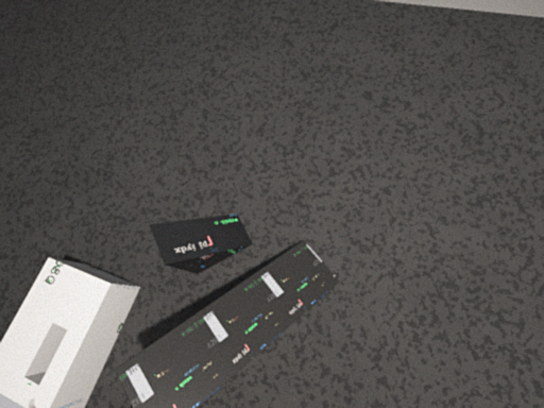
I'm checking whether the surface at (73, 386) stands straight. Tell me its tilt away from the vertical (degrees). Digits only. 0
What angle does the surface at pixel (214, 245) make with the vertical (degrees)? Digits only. 41
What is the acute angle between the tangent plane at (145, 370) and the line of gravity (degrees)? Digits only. 61
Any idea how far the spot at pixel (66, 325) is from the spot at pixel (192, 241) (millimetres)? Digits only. 155
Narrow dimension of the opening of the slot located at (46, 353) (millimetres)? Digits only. 20
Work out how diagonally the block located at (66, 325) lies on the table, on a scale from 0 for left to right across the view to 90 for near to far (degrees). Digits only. 70
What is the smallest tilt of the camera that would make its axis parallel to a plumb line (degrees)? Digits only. 20
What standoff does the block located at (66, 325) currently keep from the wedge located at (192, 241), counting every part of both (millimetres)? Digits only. 72
